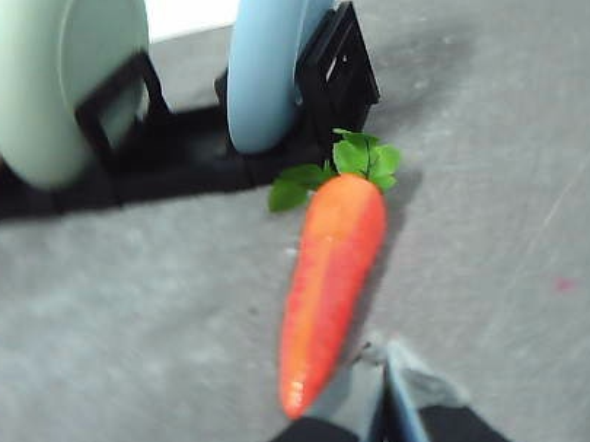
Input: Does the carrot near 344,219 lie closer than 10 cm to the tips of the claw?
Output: no
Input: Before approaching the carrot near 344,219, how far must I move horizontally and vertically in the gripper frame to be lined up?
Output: left: 2.1 cm, down: 4.4 cm
